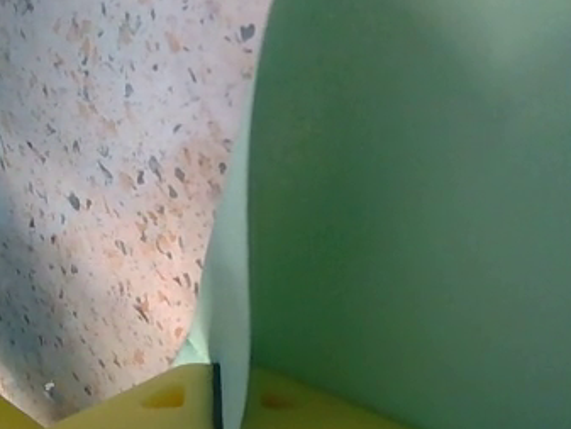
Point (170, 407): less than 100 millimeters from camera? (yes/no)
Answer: Yes.
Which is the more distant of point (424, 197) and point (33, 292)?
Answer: Point (33, 292).
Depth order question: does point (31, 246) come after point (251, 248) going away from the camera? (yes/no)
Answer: Yes.
